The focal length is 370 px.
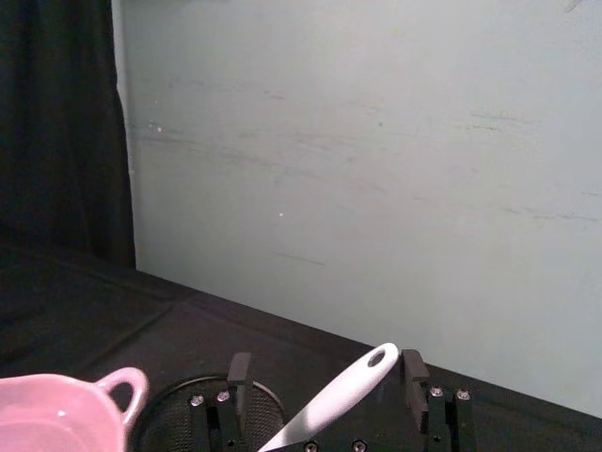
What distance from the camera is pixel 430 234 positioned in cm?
71.3

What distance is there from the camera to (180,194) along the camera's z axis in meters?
0.902

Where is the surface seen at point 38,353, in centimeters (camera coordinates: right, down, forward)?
(-27.9, 13.5, 39.0)

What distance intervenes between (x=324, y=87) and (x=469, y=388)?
555 mm

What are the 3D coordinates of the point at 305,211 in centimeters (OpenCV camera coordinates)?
(1.0, -3.3, 79.2)

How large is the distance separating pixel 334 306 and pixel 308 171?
305mm

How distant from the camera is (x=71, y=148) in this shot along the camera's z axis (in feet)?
2.778

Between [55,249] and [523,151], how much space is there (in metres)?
0.815

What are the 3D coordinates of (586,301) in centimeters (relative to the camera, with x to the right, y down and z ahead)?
(50.8, 13.3, 65.2)

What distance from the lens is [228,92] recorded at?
781mm

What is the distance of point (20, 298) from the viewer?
48.2 centimetres

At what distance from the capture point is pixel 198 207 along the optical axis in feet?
2.926

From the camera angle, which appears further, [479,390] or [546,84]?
[546,84]

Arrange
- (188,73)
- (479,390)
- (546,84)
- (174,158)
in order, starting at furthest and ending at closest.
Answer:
1. (174,158)
2. (188,73)
3. (546,84)
4. (479,390)

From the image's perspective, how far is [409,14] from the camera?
0.622m

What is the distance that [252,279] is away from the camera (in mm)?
891

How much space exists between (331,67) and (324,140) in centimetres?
13.6

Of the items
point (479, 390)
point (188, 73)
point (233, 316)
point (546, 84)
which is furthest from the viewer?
point (188, 73)

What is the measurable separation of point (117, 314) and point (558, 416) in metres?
0.517

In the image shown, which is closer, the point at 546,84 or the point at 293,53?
the point at 546,84

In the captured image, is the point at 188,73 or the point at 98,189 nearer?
the point at 188,73

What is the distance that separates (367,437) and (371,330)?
1.599ft

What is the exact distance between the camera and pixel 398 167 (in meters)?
0.699
